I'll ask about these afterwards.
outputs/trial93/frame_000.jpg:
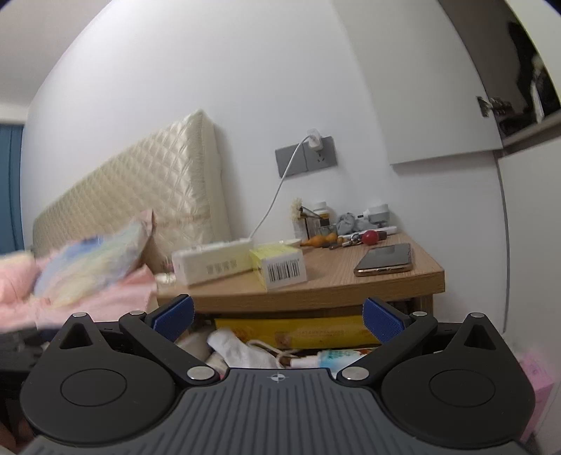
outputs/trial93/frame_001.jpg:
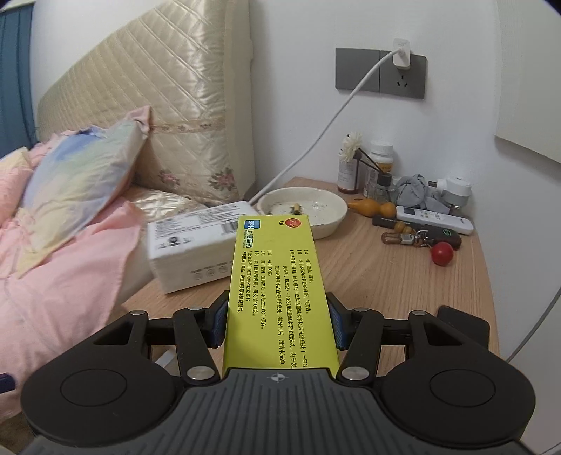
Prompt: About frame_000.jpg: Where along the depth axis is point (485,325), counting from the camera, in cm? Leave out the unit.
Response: 6.7

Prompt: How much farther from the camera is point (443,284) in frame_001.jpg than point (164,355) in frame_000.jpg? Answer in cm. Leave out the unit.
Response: 21.5

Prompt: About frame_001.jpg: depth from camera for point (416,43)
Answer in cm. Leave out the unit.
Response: 32.6

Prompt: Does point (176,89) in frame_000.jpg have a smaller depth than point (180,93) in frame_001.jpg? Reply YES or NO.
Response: NO

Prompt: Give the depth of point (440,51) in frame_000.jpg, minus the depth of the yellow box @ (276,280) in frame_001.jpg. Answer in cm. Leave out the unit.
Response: 37.9

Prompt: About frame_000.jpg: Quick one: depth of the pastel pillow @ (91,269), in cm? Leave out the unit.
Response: 58.1

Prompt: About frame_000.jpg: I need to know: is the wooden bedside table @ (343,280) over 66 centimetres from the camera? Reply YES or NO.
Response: NO

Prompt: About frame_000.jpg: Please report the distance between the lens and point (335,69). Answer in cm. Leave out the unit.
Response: 66.3

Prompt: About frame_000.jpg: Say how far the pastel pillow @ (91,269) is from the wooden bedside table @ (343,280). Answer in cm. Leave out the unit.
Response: 65.1

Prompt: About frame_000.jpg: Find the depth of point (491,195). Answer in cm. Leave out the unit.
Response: 54.7

